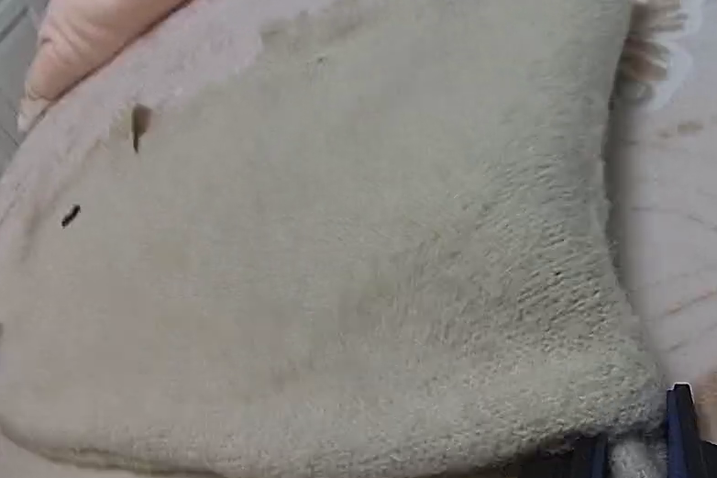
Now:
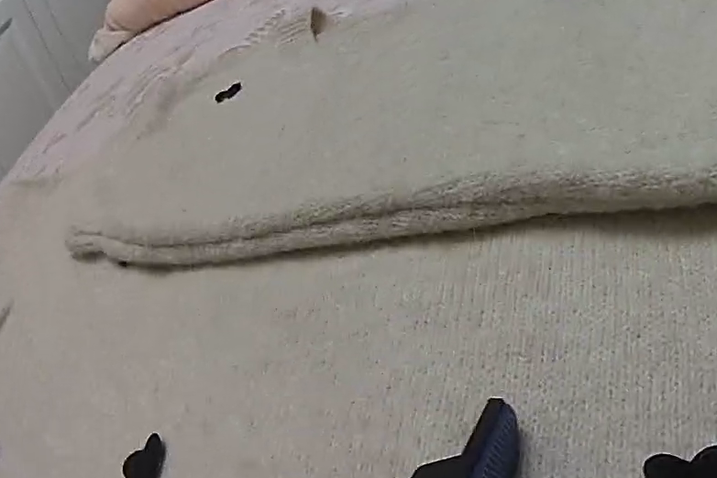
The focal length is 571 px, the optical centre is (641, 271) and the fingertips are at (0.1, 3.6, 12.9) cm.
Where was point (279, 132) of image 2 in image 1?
[87, 287]
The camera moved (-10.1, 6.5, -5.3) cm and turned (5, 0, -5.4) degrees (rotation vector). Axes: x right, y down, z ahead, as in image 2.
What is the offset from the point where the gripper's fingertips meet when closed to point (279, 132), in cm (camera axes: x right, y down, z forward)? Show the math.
Match in image 1: (87, 287)
Lens distortion: too large to triangulate
Estimated depth ≈ 22.8 cm
Right of the camera ≈ -17.4 cm
Down from the camera ≈ -6.7 cm
Offset = (right, down, depth) − fingertips = (-17.4, -6.7, 22.8) − (0.1, 3.6, 12.9) = (-17.5, -10.3, 9.9) cm
Would the fingertips close on that exact spot? no
